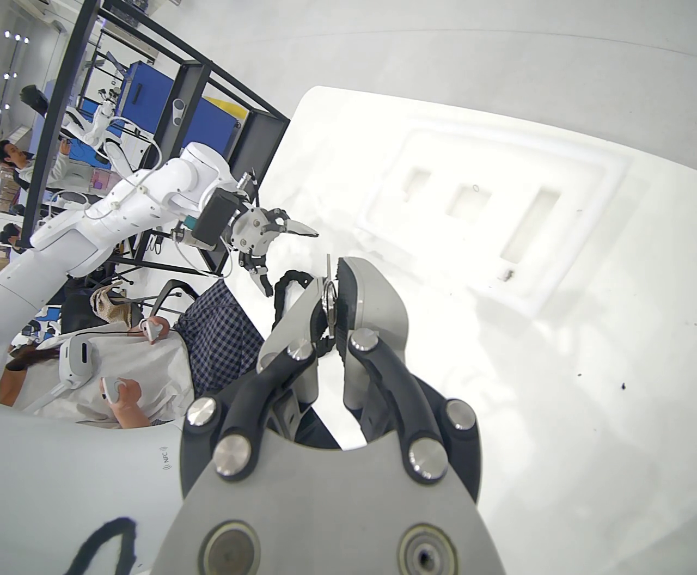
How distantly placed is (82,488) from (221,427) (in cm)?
45.2

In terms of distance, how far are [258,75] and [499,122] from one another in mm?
2294

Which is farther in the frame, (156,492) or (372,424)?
(156,492)

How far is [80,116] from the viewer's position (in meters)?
2.118

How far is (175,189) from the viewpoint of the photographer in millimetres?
417

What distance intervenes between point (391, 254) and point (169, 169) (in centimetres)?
39.4

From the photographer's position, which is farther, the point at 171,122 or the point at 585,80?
the point at 171,122

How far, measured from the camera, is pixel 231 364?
825mm

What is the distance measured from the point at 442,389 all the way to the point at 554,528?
0.660 feet

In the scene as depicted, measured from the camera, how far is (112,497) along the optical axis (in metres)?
0.313

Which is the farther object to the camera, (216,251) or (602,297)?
(216,251)

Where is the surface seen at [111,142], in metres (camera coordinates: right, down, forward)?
(-2.173, -1.242, 2.325)

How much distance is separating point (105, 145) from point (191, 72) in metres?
2.132

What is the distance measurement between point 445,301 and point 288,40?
228.9 centimetres

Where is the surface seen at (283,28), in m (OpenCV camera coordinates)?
(-0.442, -1.863, 1.882)

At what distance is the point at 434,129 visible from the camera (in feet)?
1.349

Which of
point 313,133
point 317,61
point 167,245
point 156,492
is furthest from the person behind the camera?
point 167,245

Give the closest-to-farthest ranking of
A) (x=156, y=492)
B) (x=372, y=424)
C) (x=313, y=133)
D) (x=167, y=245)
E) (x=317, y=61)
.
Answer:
(x=372, y=424)
(x=156, y=492)
(x=313, y=133)
(x=317, y=61)
(x=167, y=245)

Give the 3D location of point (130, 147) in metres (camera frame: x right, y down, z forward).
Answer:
(-2.685, -1.604, 3.170)

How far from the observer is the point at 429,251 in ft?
1.261

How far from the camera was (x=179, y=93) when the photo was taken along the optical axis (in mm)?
1006

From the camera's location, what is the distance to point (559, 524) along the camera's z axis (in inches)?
10.53

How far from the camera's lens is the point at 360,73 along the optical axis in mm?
1324
